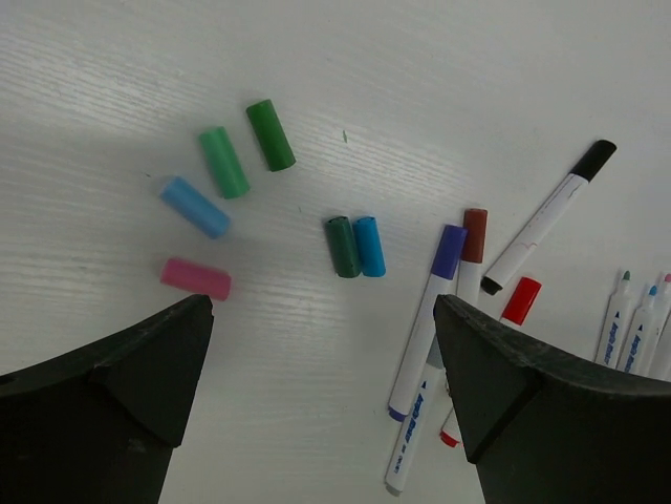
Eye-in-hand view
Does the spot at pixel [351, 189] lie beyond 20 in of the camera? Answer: no
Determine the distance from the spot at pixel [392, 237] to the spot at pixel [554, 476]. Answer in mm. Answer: 160
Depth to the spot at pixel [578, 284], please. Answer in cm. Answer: 28.4
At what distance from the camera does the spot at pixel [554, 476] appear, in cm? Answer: 7.1
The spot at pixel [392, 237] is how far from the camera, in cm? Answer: 22.3
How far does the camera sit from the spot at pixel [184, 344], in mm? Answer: 123
